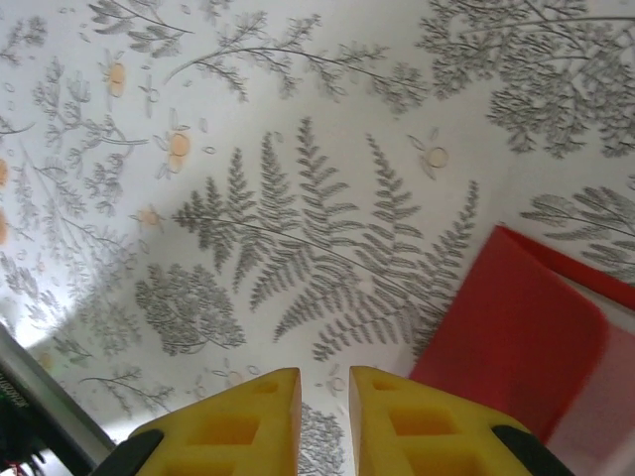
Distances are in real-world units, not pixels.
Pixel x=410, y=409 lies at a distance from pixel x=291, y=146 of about 5 inches.
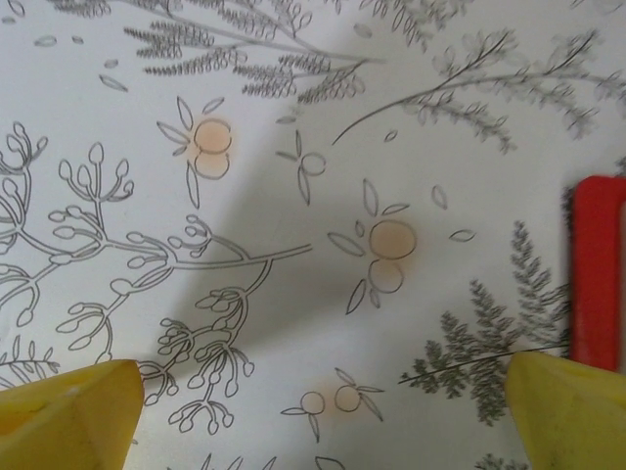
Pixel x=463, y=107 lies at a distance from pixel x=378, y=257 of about 2 inches.
